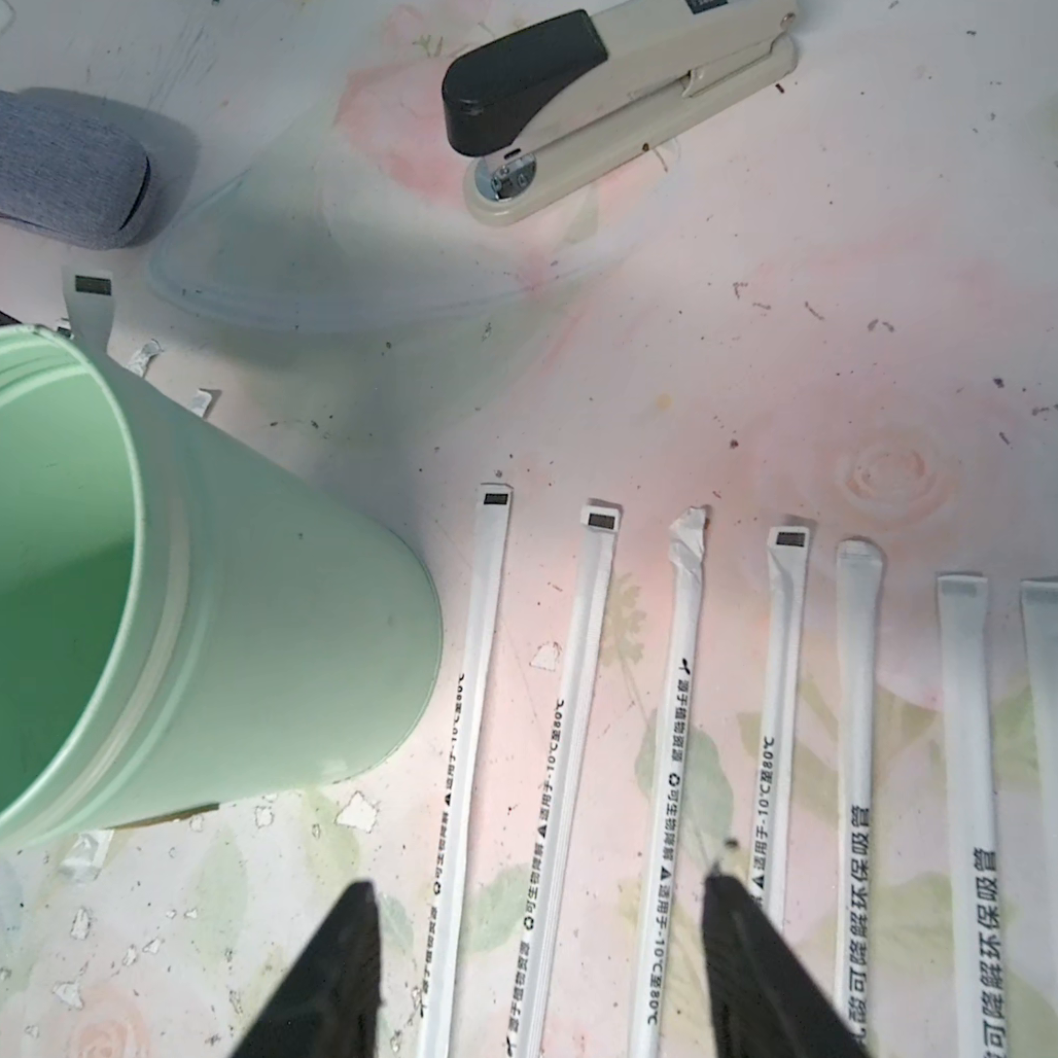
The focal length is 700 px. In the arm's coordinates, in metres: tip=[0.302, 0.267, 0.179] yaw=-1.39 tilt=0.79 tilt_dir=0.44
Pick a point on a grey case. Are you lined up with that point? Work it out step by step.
Grey case: pixel (23, 160)
Where the gripper would land if it went straight down: (642, 802)
Offset right in the picture ~ -0.304 m
Offset up in the picture ~ 0.287 m
Picture right, in the arm's axes = (cos(yaw), sin(yaw)) = (cos(-1.39), sin(-1.39)) = (0.180, -0.984)
Picture up, in the arm's axes = (-sin(yaw), cos(yaw)) = (0.984, 0.180)
Move = offset right * picture right + offset up * picture up = -0.304 * (0.180, -0.984) + 0.287 * (0.984, 0.180) = (0.228, 0.351) m
Target = tip + move = (0.302, 0.267) + (0.228, 0.351) = (0.530, 0.618) m
Length of the move = sqrt(0.228**2 + 0.351**2) = 0.419 m
Lined up (within 0.02 m)? 0.419 >= 0.02, so no
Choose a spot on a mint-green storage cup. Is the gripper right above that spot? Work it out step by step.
Mint-green storage cup: pixel (2, 665)
Where the gripper would land if it went straight down: (642, 802)
Offset right in the picture ~ -0.182 m
Offset up in the picture ~ 0.039 m
Picture right, in the arm's axes = (cos(yaw), sin(yaw)) = (cos(-1.39), sin(-1.39)) = (0.180, -0.984)
Picture up, in the arm's axes = (-sin(yaw), cos(yaw)) = (0.984, 0.180)
Move = offset right * picture right + offset up * picture up = -0.182 * (0.180, -0.984) + 0.039 * (0.984, 0.180) = (0.006, 0.186) m
Target = tip + move = (0.302, 0.267) + (0.006, 0.186) = (0.308, 0.453) m
Length of the move = sqrt(0.006**2 + 0.186**2) = 0.186 m
Lined up (within 0.02 m)? 0.186 >= 0.02, so no
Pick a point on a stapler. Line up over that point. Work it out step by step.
Stapler: pixel (571, 95)
Where the gripper would land if it went straight down: (642, 802)
Offset right in the picture ~ -0.013 m
Offset up in the picture ~ 0.250 m
Picture right, in the arm's axes = (cos(yaw), sin(yaw)) = (cos(-1.39), sin(-1.39)) = (0.180, -0.984)
Picture up, in the arm's axes = (-sin(yaw), cos(yaw)) = (0.984, 0.180)
Move = offset right * picture right + offset up * picture up = -0.013 * (0.180, -0.984) + 0.250 * (0.984, 0.180) = (0.244, 0.058) m
Target = tip + move = (0.302, 0.267) + (0.244, 0.058) = (0.546, 0.325) m
Length of the move = sqrt(0.244**2 + 0.058**2) = 0.251 m
Already lined up (within 0.02 m)? 0.251 >= 0.02, so no
